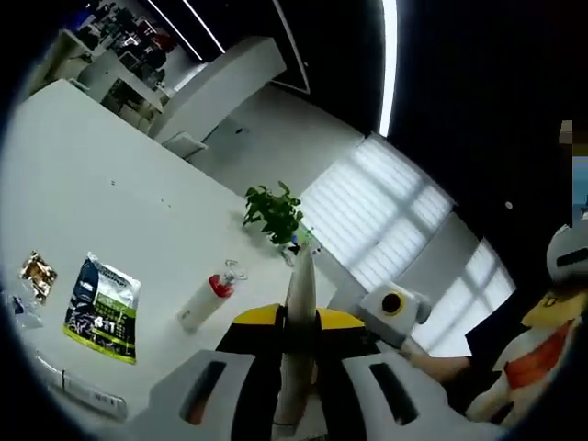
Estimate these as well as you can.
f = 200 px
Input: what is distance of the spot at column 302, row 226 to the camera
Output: 8.6ft
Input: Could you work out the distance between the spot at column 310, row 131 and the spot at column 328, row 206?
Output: 4.2ft
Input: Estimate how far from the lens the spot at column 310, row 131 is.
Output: 9.6ft
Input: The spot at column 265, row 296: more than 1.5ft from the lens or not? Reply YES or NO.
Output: YES
